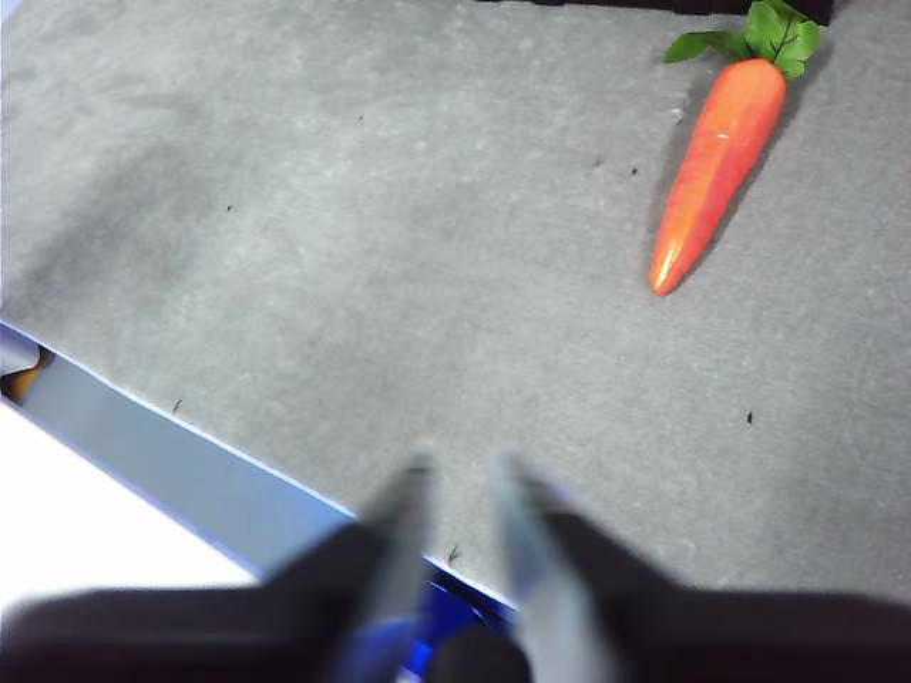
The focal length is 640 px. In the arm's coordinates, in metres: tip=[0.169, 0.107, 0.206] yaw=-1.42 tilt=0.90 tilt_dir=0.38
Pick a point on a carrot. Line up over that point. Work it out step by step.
Carrot: at (742, 110)
Spot straight below the gripper: (579, 591)
Gap right in the image: about 0.110 m
Gap up in the image: about 0.234 m
Image right, in the arm's axes = (cos(yaw), sin(yaw)) = (cos(-1.42), sin(-1.42)) = (0.150, -0.989)
Image up, in the arm's axes = (-sin(yaw), cos(yaw)) = (0.989, 0.150)
Move = gap right * image right + gap up * image up = 0.110 * (0.150, -0.989) + 0.234 * (0.989, 0.150) = (0.248, -0.074) m
Goal = tip + move = (0.169, 0.107) + (0.248, -0.074) = (0.417, 0.033) m
Distance to move = sqrt(0.248^2 + (-0.074)^2) = 0.259 m
Lined up already (within 0.02 m)? 0.259 >= 0.02, so no
